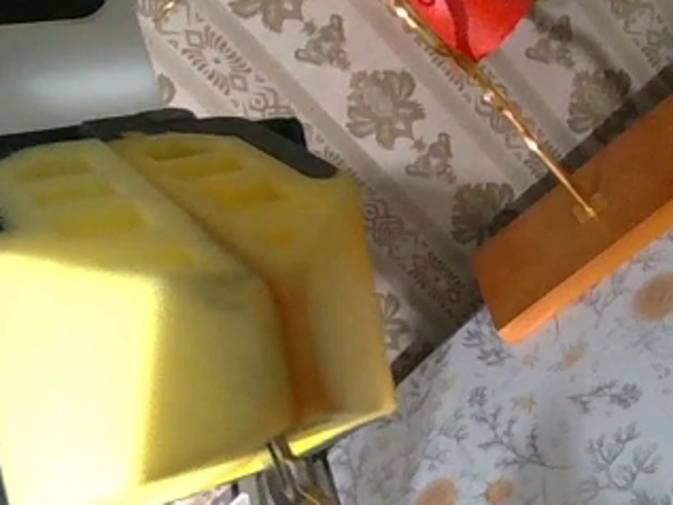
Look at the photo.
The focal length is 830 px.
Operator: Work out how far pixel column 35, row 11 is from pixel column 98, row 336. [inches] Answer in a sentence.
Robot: Pixel column 35, row 11 and pixel column 98, row 336 are 3.4 inches apart.
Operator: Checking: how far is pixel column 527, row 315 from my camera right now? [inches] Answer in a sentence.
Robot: The distance from the camera to pixel column 527, row 315 comes out to 23.5 inches.
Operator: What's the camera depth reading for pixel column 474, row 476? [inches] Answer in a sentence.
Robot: Pixel column 474, row 476 has a depth from the camera of 21.4 inches.
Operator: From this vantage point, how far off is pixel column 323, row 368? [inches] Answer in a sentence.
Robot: The camera depth at pixel column 323, row 368 is 3.2 inches.
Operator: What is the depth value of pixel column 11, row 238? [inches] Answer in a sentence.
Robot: Along the camera's viewing axis, pixel column 11, row 238 is 3.5 inches out.
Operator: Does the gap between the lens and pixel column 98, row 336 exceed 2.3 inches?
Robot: Yes.
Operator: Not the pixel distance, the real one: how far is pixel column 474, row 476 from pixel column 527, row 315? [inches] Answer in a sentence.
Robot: The real-world distance between pixel column 474, row 476 and pixel column 527, row 315 is approximately 4.9 inches.
